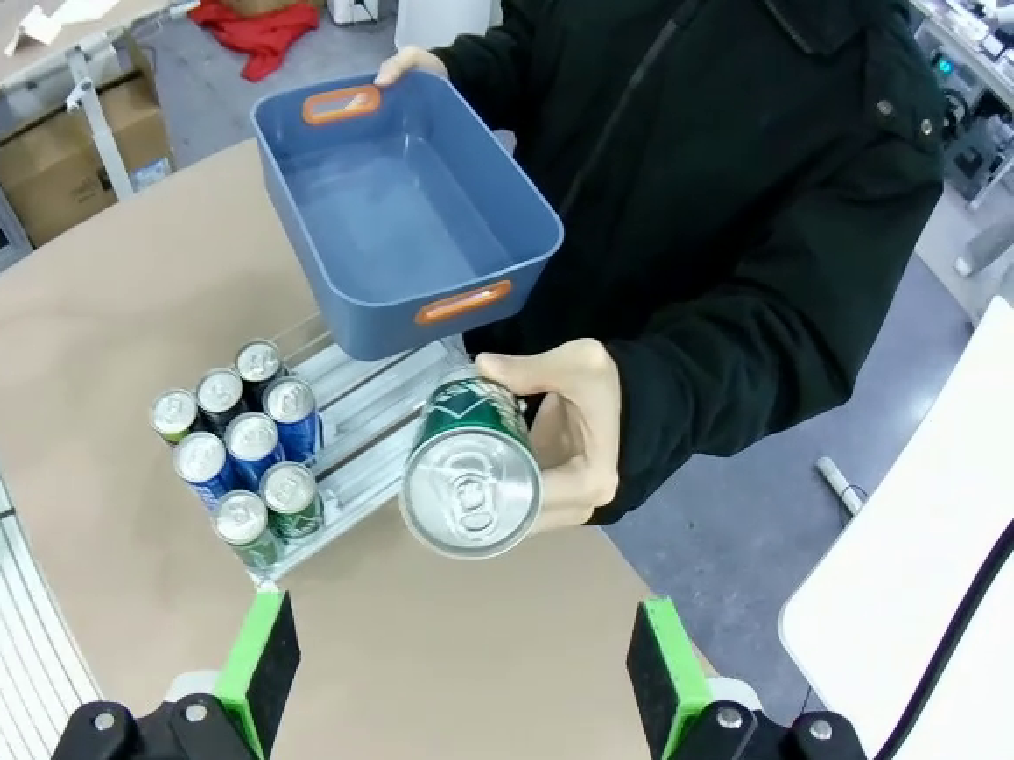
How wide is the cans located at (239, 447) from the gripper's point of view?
approx. 5.2 centimeters

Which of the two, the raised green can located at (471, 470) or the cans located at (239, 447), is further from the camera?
the cans

